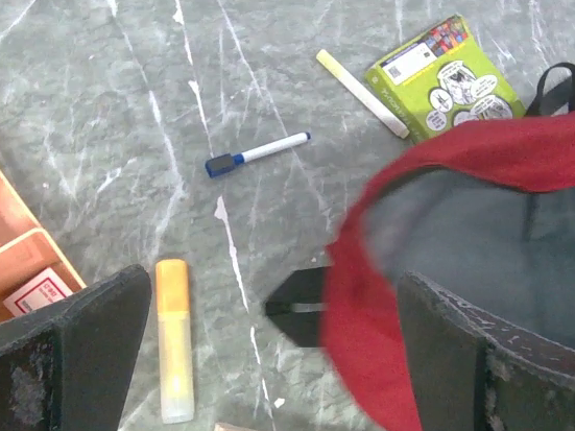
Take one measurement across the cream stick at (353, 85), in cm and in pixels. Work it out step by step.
Actual size ≈ 12.4 cm
Opposite edges: (318, 52), (406, 136)
Size in pixels = √((406 − 318)² + (136 − 52)²) = 122 px
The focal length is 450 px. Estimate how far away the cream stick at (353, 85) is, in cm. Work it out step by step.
Depth = focal length × actual size / size in pixels = 450 × 12.4 / 122 = 45.7 cm
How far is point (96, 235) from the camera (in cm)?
34.8
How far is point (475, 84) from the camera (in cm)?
48.3
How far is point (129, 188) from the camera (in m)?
0.366
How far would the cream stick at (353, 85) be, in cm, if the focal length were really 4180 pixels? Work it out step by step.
Depth = focal length × actual size / size in pixels = 4180 × 12.4 / 122 = 424.9 cm
